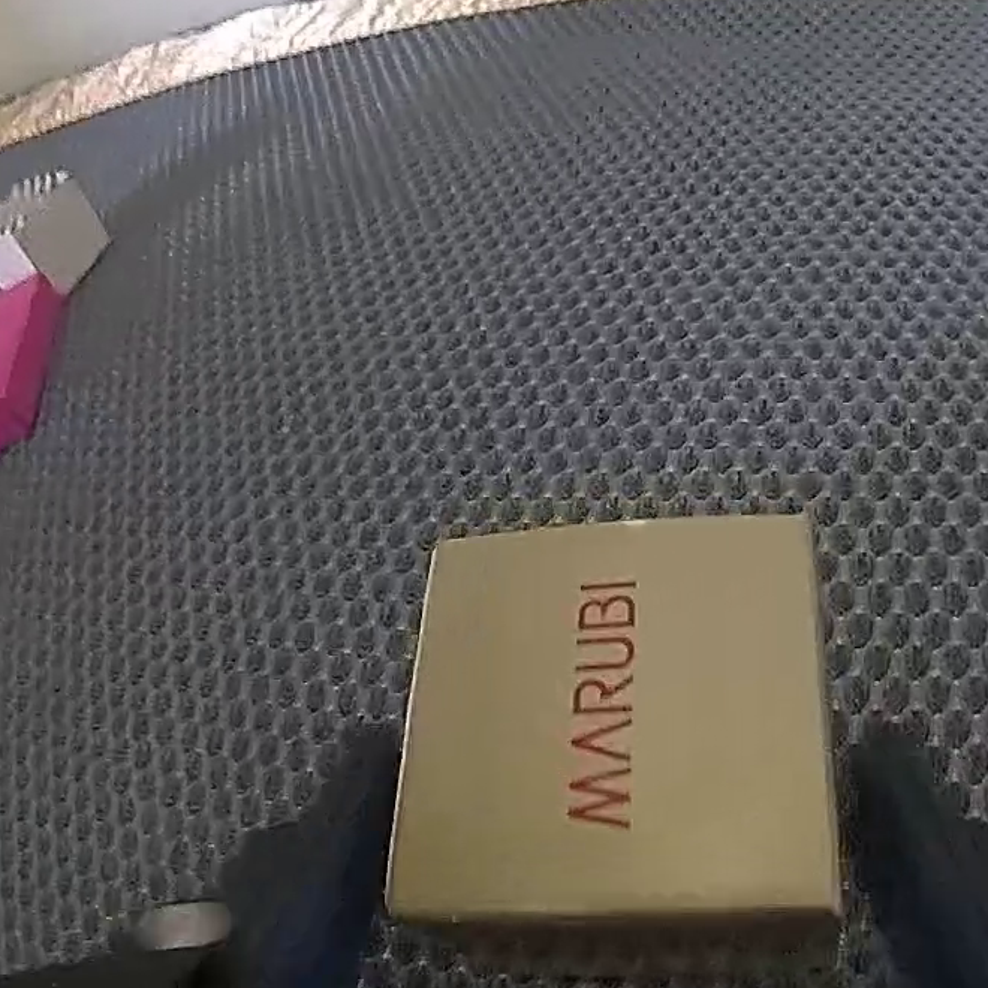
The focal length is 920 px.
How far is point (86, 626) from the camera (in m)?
0.162
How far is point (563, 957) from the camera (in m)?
0.104
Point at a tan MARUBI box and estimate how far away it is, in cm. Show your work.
Location: (620, 719)
Endpoints: (400, 747), (829, 726)
Apparent size = sqrt((829 - 400)^2 + (747 - 726)^2) = 430 px
Real size: about 5.0 cm
Depth = focal length * real size / apparent size = 920 * 5.0 / 430 = 10.7 cm
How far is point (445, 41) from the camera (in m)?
0.286
